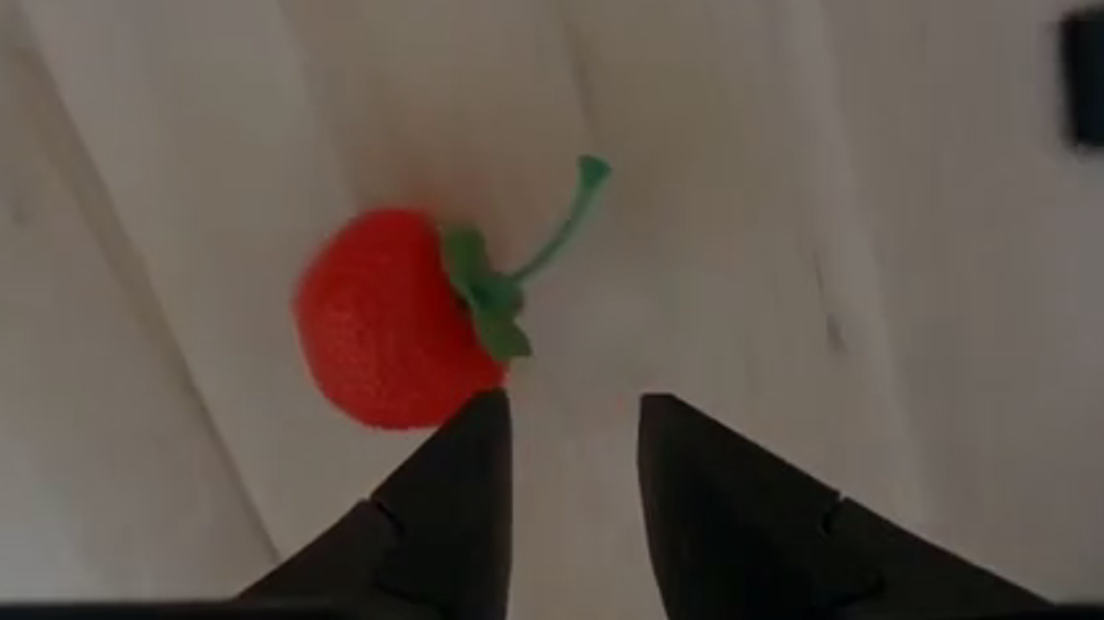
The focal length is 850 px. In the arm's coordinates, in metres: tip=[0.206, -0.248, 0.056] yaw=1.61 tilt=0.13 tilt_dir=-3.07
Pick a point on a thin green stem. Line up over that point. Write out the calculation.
Thin green stem: pixel (571, 226)
Where the gripper would land: (549, 309)
Error right in the image ~ 0.004 m
Error up in the image ~ 0.018 m
Image right, in the arm's axes = (cos(yaw), sin(yaw)) = (cos(1.61), sin(1.61)) = (-0.039, 0.999)
Image up, in the arm's axes = (-sin(yaw), cos(yaw)) = (-0.999, -0.039)
Move = error right * image right + error up * image up = 0.004 * (-0.039, 0.999) + 0.018 * (-0.999, -0.039) = (-0.018, 0.003) m
Goal = tip + move = (0.206, -0.248) + (-0.018, 0.003) = (0.188, -0.245) m
Distance to move = sqrt((-0.018)**2 + 0.003**2) = 0.018 m
Lined up to begin with (within 0.02 m)? 0.018 < 0.02, so yes
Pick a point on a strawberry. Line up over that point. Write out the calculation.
Strawberry: pixel (401, 317)
Where the gripper would land: (549, 309)
Error right in the image ~ -0.028 m
Error up in the image ~ 0.005 m
Image right, in the arm's axes = (cos(yaw), sin(yaw)) = (cos(1.61), sin(1.61)) = (-0.039, 0.999)
Image up, in the arm's axes = (-sin(yaw), cos(yaw)) = (-0.999, -0.039)
Move = error right * image right + error up * image up = -0.028 * (-0.039, 0.999) + 0.005 * (-0.999, -0.039) = (-0.004, -0.028) m
Goal = tip + move = (0.206, -0.248) + (-0.004, -0.028) = (0.202, -0.276) m
Distance to move = sqrt((-0.004)**2 + (-0.028)**2) = 0.028 m
Lined up to begin with (within 0.02 m)? 0.028 >= 0.02, so no
